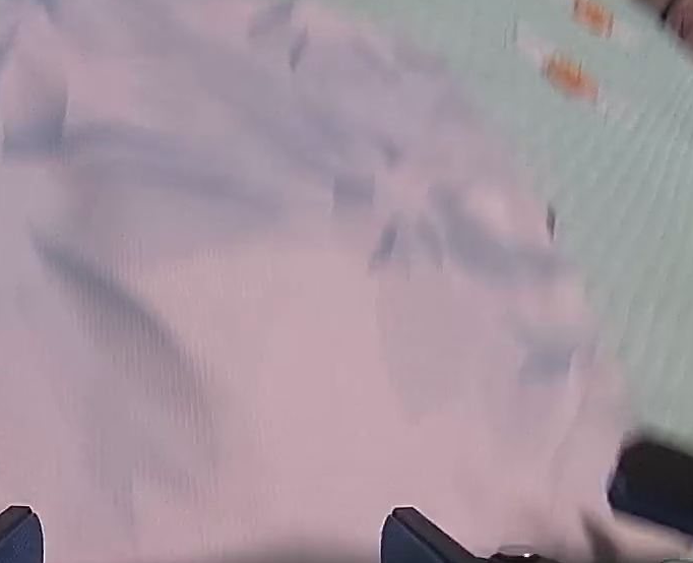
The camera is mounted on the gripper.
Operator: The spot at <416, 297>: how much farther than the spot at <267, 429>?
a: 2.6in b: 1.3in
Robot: a
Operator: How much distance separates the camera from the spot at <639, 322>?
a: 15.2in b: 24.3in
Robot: a
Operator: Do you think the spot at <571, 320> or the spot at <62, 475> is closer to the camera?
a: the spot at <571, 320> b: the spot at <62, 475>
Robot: b
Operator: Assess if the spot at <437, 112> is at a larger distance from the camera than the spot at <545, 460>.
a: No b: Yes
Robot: b
